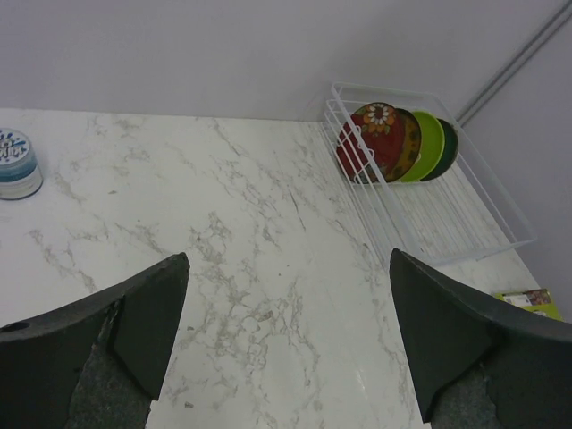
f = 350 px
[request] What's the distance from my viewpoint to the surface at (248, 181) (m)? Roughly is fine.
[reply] 0.63 meters
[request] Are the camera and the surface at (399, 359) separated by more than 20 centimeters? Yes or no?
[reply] yes
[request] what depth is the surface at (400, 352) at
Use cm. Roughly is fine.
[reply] 55 centimeters
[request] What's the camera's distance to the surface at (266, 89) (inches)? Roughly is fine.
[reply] 26 inches
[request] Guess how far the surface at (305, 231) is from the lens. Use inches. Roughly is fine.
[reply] 24 inches
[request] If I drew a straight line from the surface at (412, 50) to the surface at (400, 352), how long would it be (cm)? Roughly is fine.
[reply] 57 centimeters
